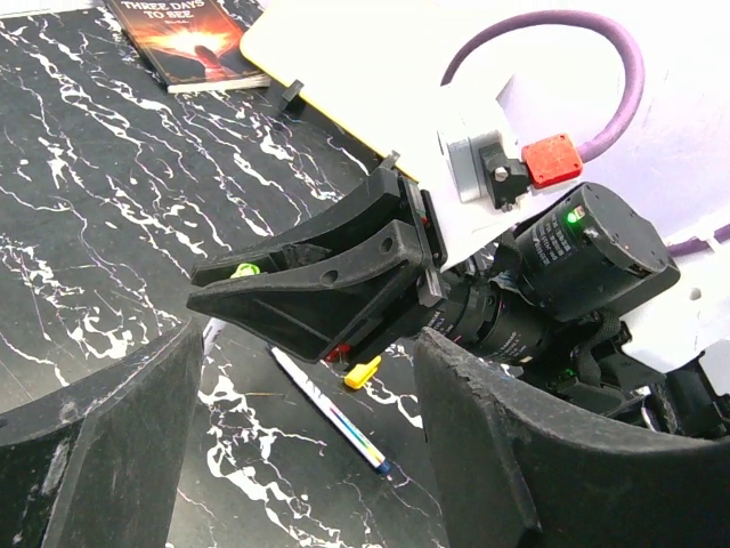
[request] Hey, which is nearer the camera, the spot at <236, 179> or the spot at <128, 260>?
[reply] the spot at <128, 260>
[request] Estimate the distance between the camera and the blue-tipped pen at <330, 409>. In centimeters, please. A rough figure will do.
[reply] ~39 cm
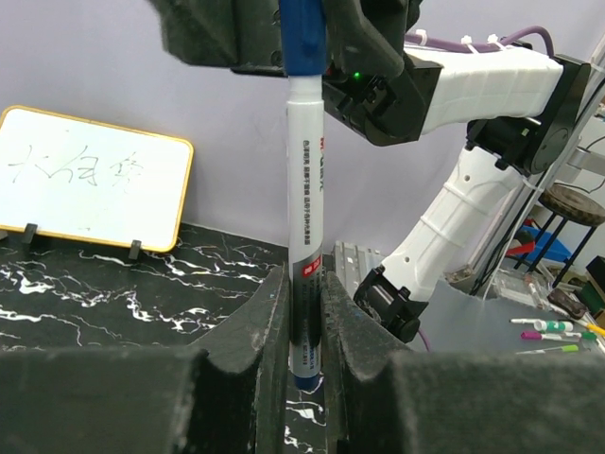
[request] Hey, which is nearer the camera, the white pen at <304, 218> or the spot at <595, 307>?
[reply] the white pen at <304, 218>
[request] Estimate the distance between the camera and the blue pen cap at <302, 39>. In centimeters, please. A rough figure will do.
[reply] ~10 cm
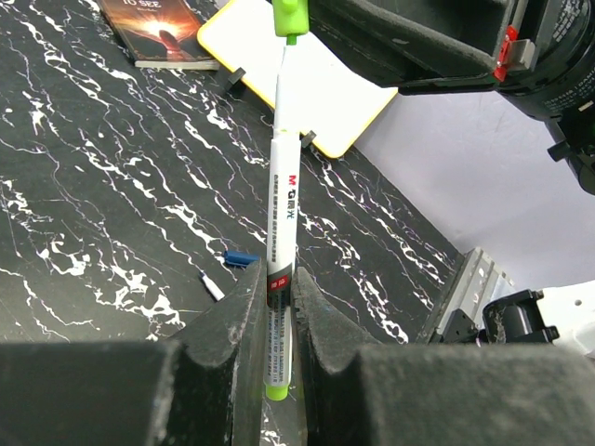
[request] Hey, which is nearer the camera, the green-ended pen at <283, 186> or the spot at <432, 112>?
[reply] the green-ended pen at <283, 186>
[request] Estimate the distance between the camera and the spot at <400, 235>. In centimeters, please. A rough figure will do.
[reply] ~66 cm
